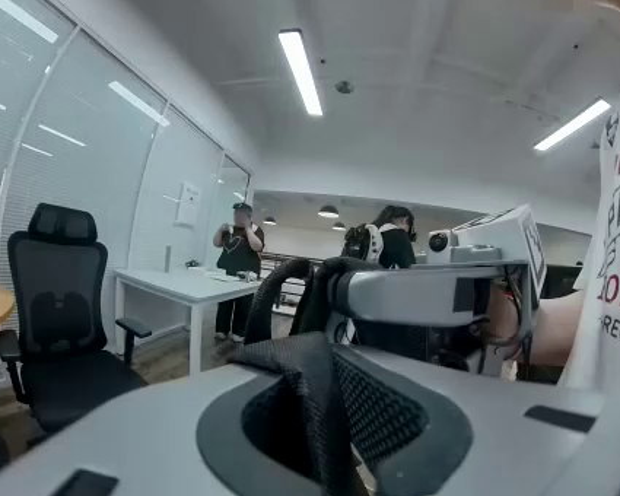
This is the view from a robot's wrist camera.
**Tell me if the spot at pixel (277, 250) is farther away than the spot at pixel (219, 197).**
Yep

**What's the distance to the spot at pixel (288, 110) from the camera position, in metres? Digits only.**
2.89

**From the camera's point of view, is the spot at pixel (445, 167) or the spot at pixel (181, 66) farther away?**
spot at pixel (445, 167)

